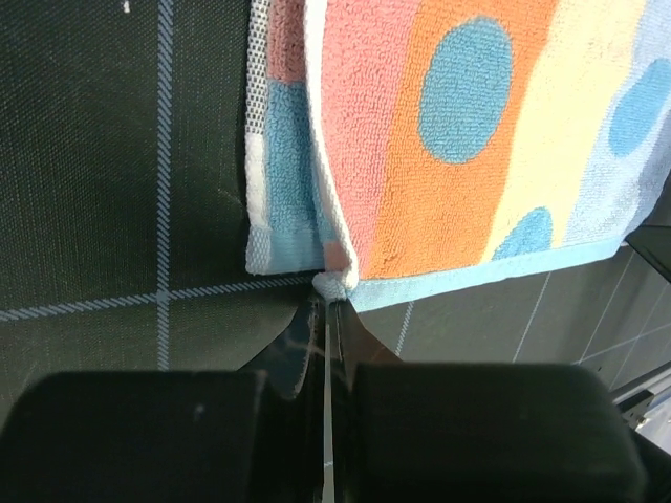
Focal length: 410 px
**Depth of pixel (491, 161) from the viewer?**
163 millimeters

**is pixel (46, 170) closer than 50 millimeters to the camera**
nope

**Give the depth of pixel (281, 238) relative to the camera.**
132 millimeters

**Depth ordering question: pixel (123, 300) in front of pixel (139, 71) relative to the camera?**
nope

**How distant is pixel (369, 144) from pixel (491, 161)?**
61 millimeters

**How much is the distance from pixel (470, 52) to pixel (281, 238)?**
87 millimeters

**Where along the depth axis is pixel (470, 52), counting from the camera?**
135 millimeters

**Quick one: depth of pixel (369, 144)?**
131 millimeters

